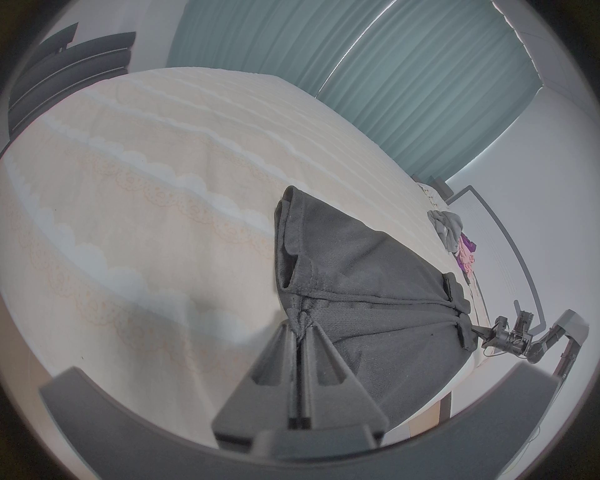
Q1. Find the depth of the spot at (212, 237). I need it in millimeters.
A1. 97

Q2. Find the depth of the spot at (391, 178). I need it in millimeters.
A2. 534

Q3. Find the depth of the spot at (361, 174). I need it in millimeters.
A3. 336

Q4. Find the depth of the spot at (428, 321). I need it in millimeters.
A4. 177

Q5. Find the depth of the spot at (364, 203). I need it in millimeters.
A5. 259

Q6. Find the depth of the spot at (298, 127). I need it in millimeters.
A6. 295

